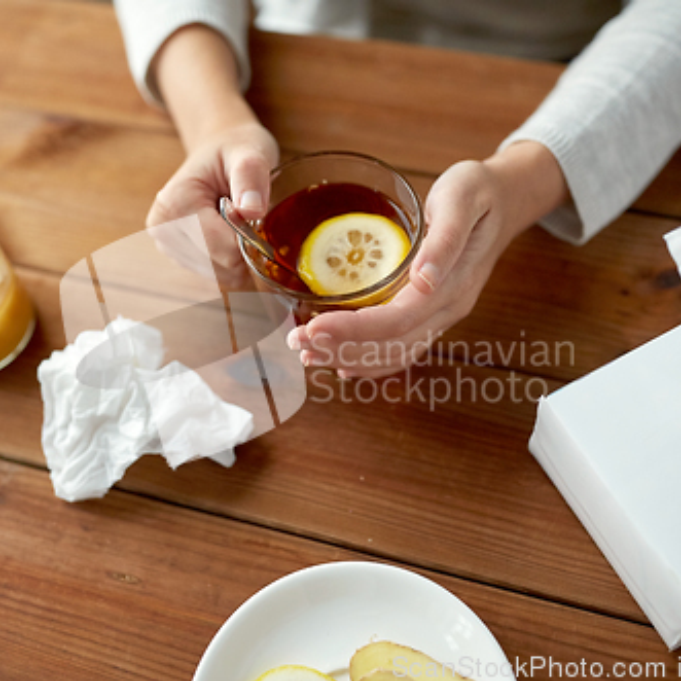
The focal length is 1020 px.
Query: please estimate depth for the spot at pixel <408, 126>
Result: 61.3 cm
Query: What's the depth of the crumpled tissue at <128, 410> in this frame?
Result: 51.6 cm
Query: Let me know the depth of the spot at pixel <396, 523>.
Result: 49.4 cm
Query: Between the sliced lemon at <350, 254> and the spot at pixel <134, 227>, which is nearer the lens?
Result: the sliced lemon at <350, 254>
Query: Tell me how far into the scene the glass cup of tea at <334, 233> sits, measured from the camera.
Result: 49.9 cm
Query: Compute the depth of the spot at pixel <280, 188> in camera coordinates.
Result: 51.0 cm
Query: What distance separates the crumpled tissue at <128, 410> from the spot at pixel <134, 227>?
Result: 12.8 cm
